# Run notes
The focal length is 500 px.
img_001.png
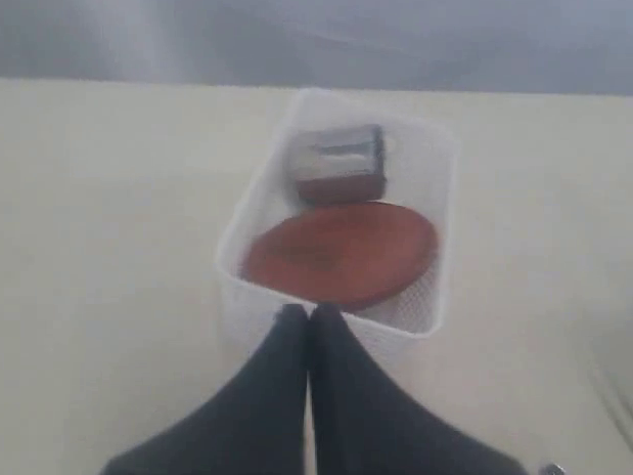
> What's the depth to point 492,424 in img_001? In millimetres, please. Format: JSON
{"estimate_mm": 377}
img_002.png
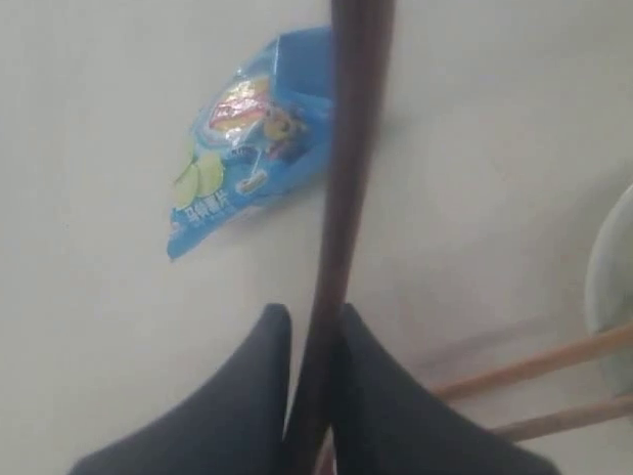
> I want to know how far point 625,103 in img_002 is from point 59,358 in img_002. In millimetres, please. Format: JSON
{"estimate_mm": 401}
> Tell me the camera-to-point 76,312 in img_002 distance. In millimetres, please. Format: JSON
{"estimate_mm": 388}
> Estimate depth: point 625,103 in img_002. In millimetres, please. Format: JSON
{"estimate_mm": 235}
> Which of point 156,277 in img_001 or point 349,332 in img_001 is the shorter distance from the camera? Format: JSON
{"estimate": "point 349,332 in img_001"}
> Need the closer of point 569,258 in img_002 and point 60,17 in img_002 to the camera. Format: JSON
{"estimate": "point 569,258 in img_002"}
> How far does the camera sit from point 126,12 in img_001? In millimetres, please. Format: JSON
{"estimate_mm": 725}
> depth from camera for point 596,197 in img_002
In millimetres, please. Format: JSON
{"estimate_mm": 235}
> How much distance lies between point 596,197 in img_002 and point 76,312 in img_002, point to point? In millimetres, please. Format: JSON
{"estimate_mm": 356}
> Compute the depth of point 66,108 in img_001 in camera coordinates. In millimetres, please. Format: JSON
{"estimate_mm": 523}
